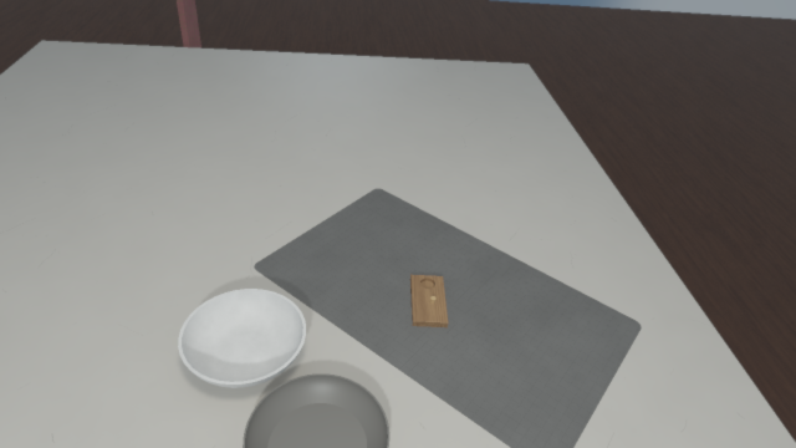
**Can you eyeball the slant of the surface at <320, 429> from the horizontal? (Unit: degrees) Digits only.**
0

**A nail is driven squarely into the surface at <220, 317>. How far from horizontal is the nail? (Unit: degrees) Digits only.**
46

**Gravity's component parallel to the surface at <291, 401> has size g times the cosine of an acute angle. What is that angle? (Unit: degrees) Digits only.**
50

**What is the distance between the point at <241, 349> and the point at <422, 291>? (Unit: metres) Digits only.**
0.208

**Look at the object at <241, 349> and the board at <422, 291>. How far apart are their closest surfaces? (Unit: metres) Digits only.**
0.119

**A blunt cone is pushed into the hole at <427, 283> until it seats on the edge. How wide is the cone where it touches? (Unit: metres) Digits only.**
0.018

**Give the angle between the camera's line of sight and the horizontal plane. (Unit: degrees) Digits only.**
38

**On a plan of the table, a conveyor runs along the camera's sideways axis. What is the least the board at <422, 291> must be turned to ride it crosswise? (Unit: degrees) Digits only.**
4

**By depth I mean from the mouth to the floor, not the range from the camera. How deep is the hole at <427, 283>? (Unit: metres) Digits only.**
0.005

